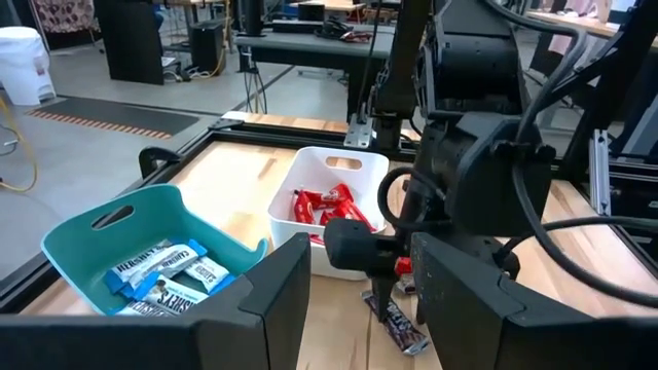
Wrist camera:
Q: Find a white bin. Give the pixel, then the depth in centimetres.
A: 344,164, 54.0 cm
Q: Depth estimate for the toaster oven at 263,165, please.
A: not in this picture
